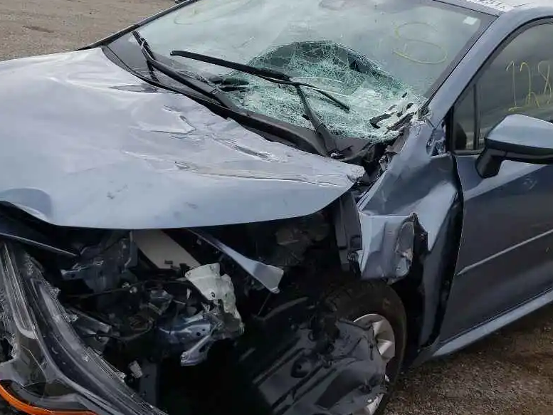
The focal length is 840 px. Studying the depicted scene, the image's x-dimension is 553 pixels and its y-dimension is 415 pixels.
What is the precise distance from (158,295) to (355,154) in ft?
2.80

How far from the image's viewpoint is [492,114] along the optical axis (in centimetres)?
336

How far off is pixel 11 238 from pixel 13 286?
0.45ft

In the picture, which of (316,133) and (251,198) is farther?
(316,133)

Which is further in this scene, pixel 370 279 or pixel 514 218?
pixel 514 218

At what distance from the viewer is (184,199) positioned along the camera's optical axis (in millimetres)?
2372

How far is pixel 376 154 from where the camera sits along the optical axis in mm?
2922

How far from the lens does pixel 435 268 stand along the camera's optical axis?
312 cm

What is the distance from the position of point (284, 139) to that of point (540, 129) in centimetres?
98

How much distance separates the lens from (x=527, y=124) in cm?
313

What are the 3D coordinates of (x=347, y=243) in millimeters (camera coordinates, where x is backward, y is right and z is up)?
(-2640, 224, -111)

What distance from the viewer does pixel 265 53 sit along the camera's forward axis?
3489mm

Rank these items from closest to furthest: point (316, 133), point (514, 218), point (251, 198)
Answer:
point (251, 198) < point (316, 133) < point (514, 218)

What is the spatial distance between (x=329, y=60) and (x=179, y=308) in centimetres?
138

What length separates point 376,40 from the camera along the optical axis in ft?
11.5

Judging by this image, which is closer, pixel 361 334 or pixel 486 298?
pixel 361 334

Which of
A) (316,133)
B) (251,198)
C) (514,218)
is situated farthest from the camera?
(514,218)

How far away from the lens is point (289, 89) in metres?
3.17

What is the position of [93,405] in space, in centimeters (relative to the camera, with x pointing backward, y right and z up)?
(-223, -48, -52)

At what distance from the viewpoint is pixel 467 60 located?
3.34 metres

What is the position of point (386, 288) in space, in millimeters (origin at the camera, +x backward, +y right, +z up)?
(-2924, 385, -282)

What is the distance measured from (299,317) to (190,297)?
1.25ft

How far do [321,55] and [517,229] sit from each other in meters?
1.10
